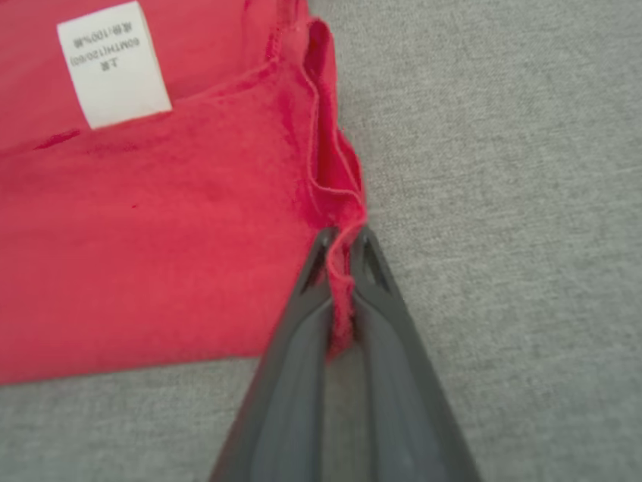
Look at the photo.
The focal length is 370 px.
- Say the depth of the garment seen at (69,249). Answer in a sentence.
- Seen from the camera, the garment seen at (69,249) lies at a depth of 11 centimetres.
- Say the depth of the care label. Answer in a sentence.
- Seen from the camera, the care label lies at a depth of 11 centimetres.
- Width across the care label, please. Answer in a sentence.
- Width-wise, the care label comes in at 3 centimetres.
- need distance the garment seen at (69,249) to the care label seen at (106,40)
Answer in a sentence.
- As the crow flies, the garment seen at (69,249) to the care label seen at (106,40) is 6 centimetres.
